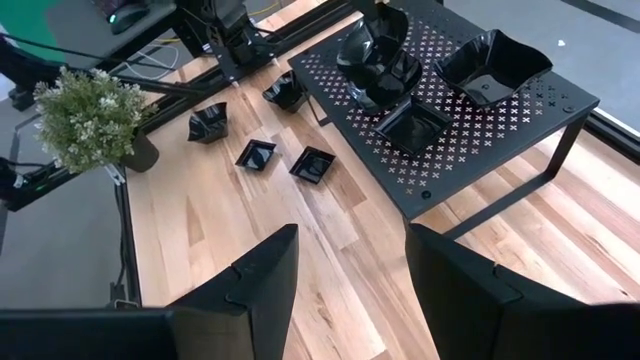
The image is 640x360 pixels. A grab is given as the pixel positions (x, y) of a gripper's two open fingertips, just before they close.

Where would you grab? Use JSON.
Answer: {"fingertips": [[491, 78], [508, 122]]}

